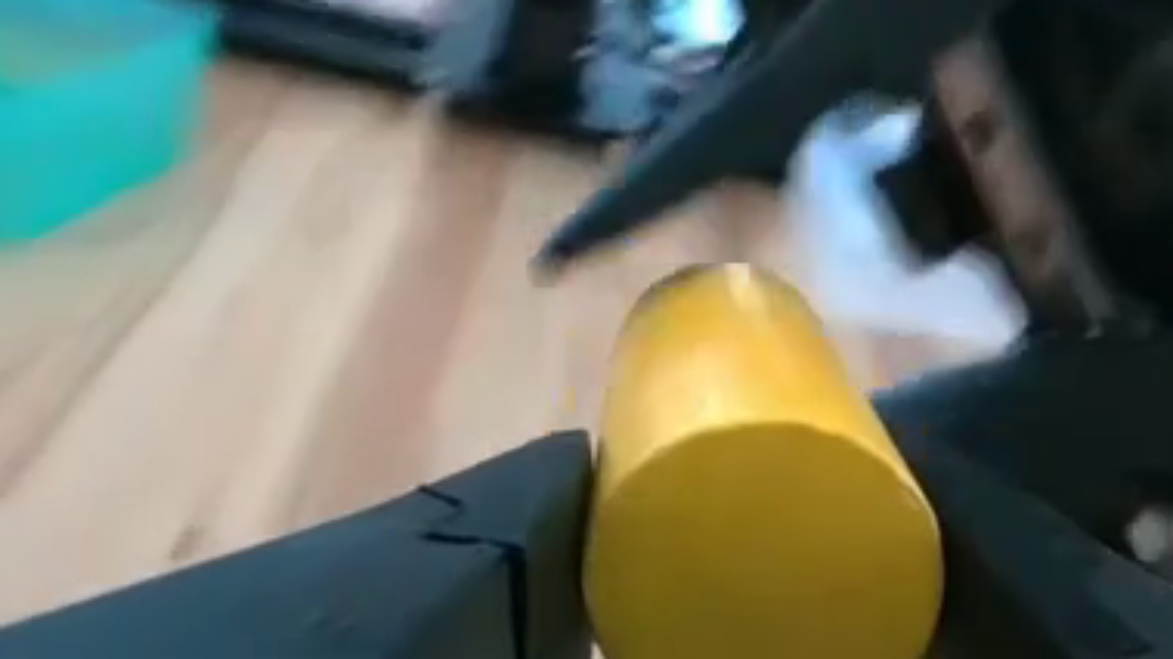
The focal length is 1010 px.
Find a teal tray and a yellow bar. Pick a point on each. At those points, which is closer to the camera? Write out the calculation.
Teal tray: at (17, 100), depth ≈ 34.1 cm
Yellow bar: at (766, 542), depth ≈ 8.2 cm
Compare the depths: 8.2 < 34.1
Answer: yellow bar
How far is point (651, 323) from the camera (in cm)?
12.4
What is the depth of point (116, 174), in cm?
40.8
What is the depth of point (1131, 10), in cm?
15.1
